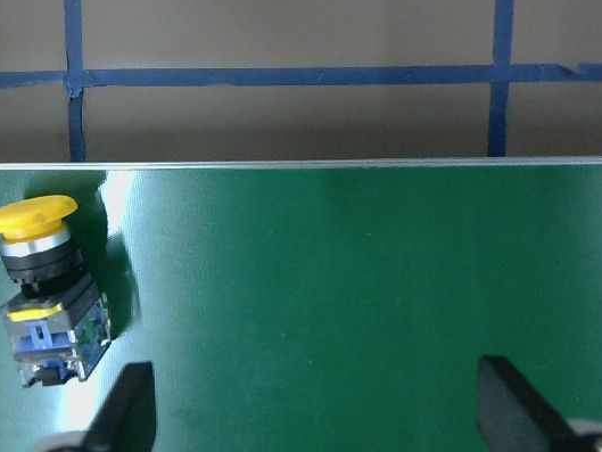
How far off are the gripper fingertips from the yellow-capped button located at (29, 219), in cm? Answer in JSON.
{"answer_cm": 13.6}
